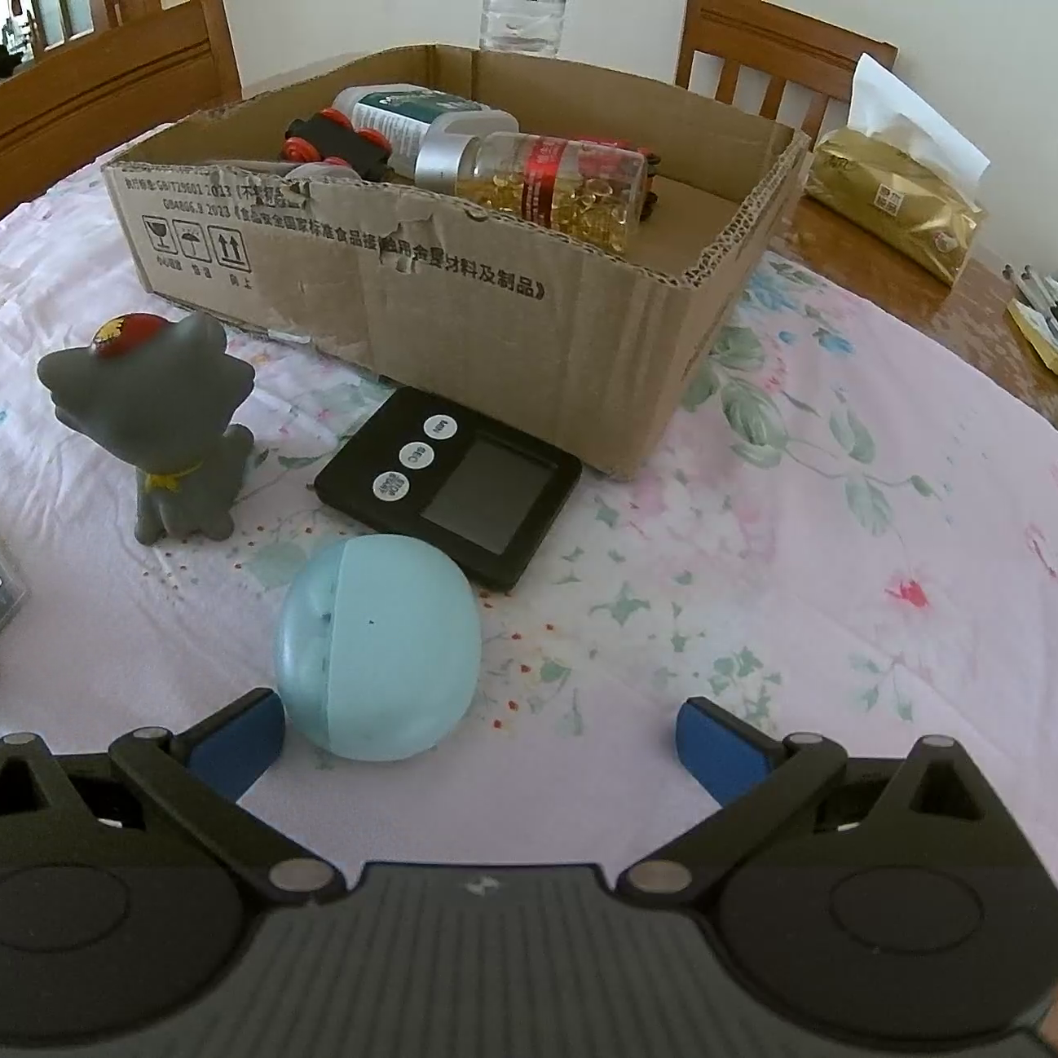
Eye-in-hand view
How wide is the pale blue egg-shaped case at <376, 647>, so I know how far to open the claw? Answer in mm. 50 mm
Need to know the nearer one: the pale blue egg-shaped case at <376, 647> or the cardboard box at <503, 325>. the pale blue egg-shaped case
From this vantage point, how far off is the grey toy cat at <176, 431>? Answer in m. 0.144 m
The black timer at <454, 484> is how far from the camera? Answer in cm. 17.9 cm
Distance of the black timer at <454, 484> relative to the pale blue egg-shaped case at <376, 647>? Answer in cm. 6.2 cm
